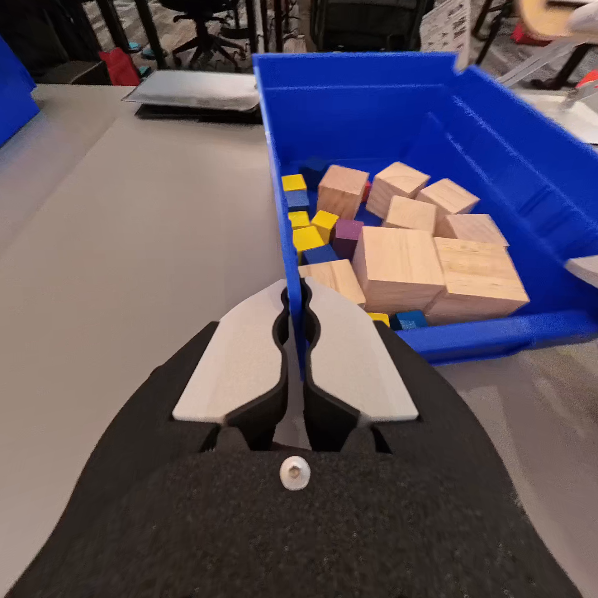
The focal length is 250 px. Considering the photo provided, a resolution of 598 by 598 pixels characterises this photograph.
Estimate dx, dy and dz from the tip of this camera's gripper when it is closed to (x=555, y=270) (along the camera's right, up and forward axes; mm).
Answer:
(188, 11, 39)

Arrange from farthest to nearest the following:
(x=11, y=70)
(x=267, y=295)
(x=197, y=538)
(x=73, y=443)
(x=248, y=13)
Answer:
1. (x=248, y=13)
2. (x=11, y=70)
3. (x=73, y=443)
4. (x=267, y=295)
5. (x=197, y=538)

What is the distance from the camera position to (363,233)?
0.180 meters

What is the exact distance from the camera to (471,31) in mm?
3152

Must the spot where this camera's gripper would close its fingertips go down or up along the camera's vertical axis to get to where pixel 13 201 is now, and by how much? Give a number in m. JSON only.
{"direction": "up", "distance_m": 0.105}

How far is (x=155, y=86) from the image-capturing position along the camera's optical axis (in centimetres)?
37.5

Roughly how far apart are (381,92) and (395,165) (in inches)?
3.45

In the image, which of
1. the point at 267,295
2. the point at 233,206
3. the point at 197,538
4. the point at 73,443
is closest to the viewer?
the point at 197,538

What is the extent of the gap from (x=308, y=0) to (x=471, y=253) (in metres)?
2.228

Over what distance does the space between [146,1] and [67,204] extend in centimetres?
73.5

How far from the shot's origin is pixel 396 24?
46.82 inches

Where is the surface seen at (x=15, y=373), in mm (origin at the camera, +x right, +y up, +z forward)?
(-202, -53, 179)

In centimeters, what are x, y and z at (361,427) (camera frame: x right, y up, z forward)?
(1.5, -3.1, 6.1)

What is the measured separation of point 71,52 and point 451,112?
1.141m

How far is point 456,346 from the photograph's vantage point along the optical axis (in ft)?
0.458

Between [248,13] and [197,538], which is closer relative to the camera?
[197,538]

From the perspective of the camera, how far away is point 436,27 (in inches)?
64.25

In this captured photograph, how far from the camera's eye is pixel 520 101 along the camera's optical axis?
205mm

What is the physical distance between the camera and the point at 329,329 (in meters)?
0.091

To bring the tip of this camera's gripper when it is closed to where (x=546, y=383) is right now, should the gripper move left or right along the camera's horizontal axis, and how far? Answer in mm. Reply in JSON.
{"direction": "right", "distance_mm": 183}

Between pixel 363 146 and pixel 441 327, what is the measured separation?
0.867 feet

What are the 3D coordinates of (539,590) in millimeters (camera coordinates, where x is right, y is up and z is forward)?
(36, -43, 37)

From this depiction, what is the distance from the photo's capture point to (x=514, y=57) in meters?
2.679

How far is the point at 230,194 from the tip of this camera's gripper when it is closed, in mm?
200

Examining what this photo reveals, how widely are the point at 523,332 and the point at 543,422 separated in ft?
0.253

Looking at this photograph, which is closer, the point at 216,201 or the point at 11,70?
the point at 216,201

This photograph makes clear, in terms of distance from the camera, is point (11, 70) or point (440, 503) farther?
point (11, 70)
